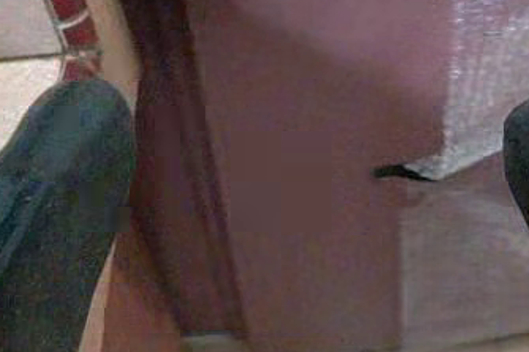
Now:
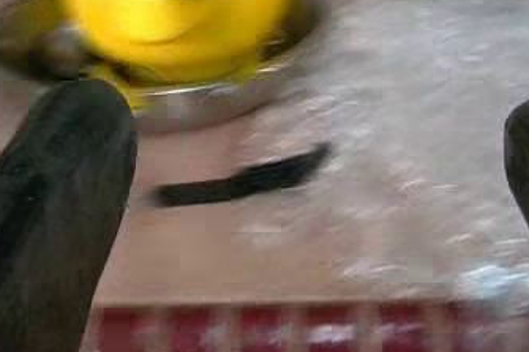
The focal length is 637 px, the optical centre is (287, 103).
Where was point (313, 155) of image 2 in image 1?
out of view
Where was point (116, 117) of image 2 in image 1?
on the gripper
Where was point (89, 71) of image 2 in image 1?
out of view
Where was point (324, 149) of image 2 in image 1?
out of view
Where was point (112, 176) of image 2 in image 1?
on the gripper
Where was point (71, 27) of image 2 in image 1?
out of view
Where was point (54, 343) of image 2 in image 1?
on the gripper
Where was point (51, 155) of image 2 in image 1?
on the gripper
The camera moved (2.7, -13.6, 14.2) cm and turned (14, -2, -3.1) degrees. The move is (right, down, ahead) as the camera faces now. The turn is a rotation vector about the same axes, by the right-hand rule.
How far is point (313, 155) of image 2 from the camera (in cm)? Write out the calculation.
Same point in image 1: out of view, so can't triangulate
Estimated depth ~ 22.6 cm
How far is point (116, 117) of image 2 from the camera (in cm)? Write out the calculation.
Same point in image 1: it moves with the camera, so can't triangulate
Estimated depth ~ 9.6 cm
